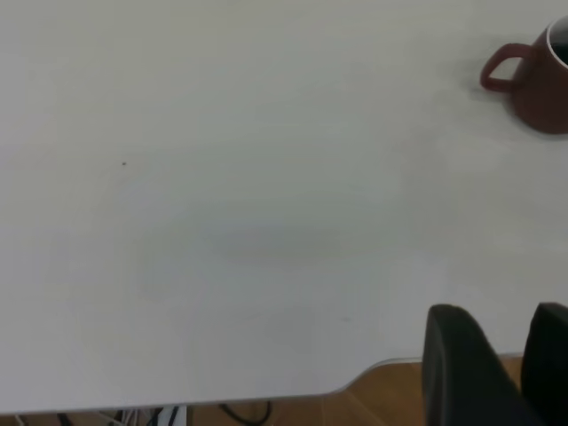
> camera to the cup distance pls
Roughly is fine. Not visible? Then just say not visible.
52 centimeters.
